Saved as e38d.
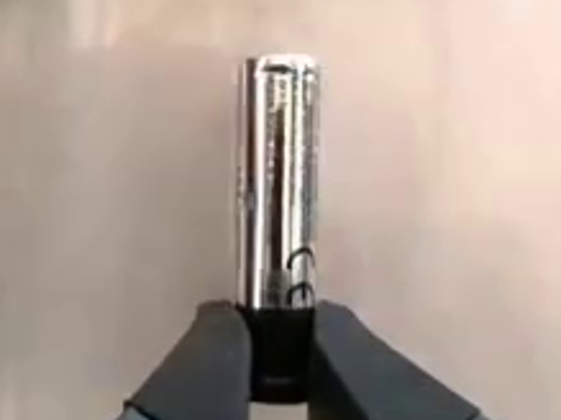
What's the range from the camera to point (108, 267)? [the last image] About 11.0 centimetres
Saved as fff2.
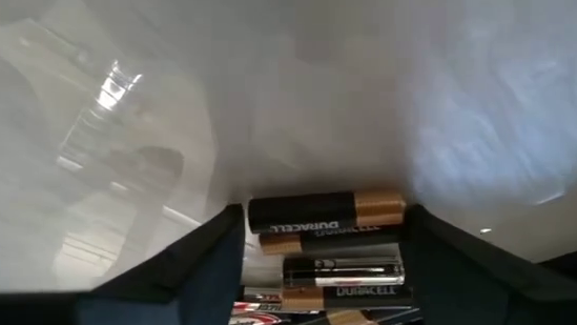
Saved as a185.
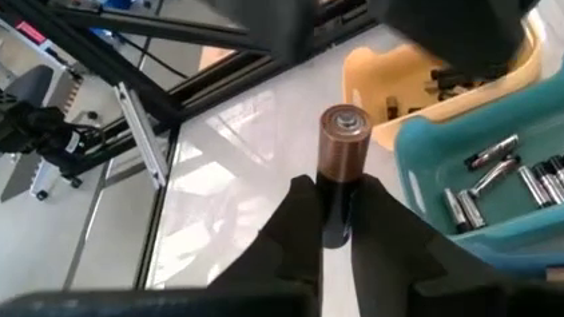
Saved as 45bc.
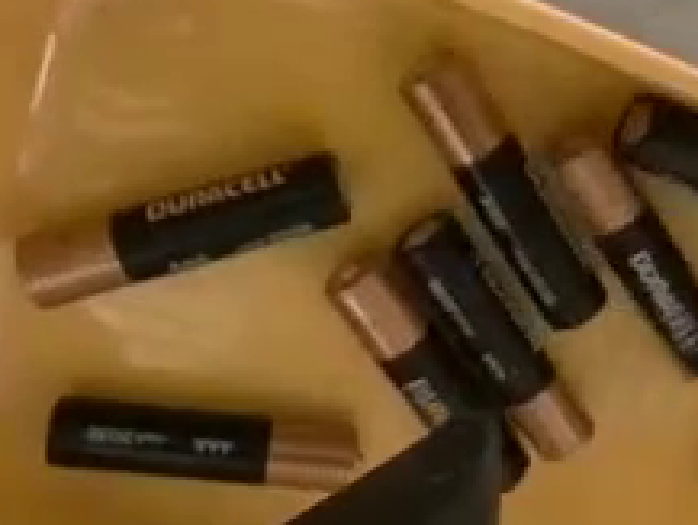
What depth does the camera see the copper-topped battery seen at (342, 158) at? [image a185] About 9.4 centimetres
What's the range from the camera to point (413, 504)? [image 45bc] About 8.3 centimetres
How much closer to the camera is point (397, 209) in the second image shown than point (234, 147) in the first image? 2.0 centimetres
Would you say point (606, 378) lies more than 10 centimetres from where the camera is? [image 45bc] Yes
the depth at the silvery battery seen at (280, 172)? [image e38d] About 10.6 centimetres
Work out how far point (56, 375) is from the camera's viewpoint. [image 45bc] About 16.7 centimetres
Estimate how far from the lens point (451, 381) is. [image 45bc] About 16.1 centimetres
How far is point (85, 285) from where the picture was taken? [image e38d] About 11.0 centimetres
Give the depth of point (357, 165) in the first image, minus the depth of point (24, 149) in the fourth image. -3.7 centimetres
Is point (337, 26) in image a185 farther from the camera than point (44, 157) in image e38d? Yes
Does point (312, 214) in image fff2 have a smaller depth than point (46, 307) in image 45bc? Yes
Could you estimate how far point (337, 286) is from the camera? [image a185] About 37.0 centimetres
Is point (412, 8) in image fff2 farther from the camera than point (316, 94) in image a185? No
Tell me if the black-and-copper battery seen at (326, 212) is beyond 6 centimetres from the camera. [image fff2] Yes
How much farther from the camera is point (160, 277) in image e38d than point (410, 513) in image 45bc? 3.0 centimetres
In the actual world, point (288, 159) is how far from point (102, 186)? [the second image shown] About 5.7 centimetres
